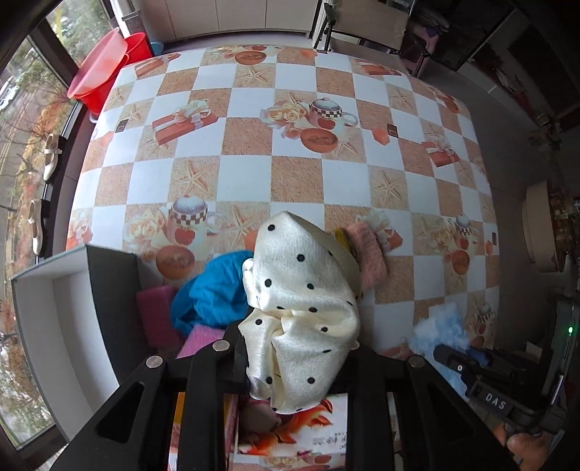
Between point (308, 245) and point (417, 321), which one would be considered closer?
point (308, 245)

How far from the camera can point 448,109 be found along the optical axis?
1.008 feet

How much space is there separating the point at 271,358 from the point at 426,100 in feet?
1.624

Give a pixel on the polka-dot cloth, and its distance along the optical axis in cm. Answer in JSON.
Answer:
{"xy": [301, 290], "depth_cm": 6.9}

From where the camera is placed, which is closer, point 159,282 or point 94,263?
point 94,263

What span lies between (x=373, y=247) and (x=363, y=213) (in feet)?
0.160

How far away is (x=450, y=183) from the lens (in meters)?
0.292

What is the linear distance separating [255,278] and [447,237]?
1.115ft

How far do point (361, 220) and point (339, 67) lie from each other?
0.279 metres

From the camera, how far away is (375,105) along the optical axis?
289 mm

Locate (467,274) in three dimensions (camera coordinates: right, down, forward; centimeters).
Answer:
(30.8, 4.6, 27.9)

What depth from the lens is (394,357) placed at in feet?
0.830

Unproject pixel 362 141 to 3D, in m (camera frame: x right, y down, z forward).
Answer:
(0.112, -0.151, 0.280)

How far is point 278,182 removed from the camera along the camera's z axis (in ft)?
0.860

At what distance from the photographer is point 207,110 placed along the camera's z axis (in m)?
0.261

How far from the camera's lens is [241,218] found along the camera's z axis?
0.253 metres

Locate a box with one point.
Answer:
(69,290)

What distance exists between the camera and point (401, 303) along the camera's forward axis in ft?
0.858
